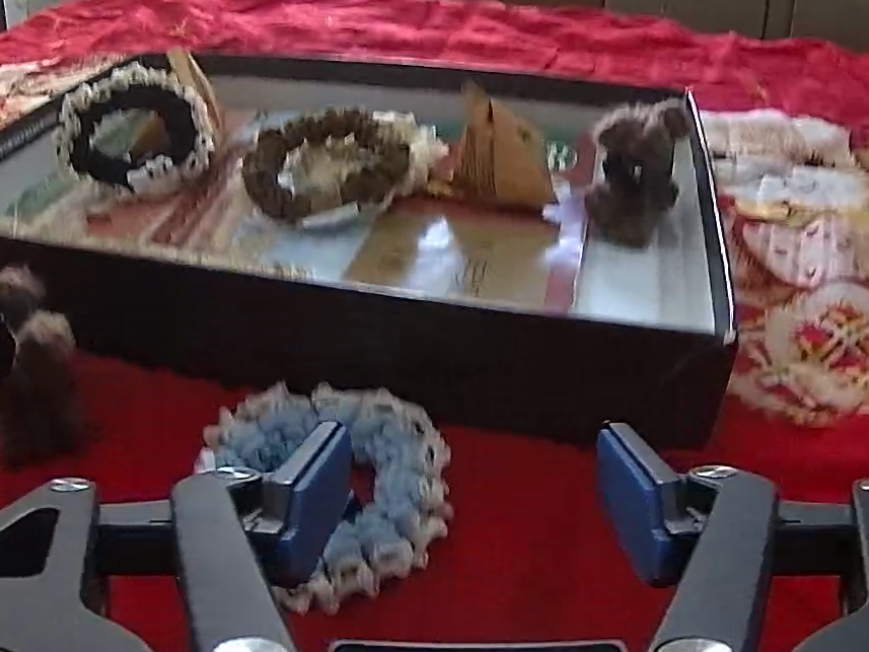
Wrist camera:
### Which way should the box at column 635, row 345 slide to reach the nearer side edge of the photo, right or left?
Options: right | left
right

### If this photo were printed across a two-page spread, which page would the box at column 635, row 345 be on, right or left?
Options: left | right
right

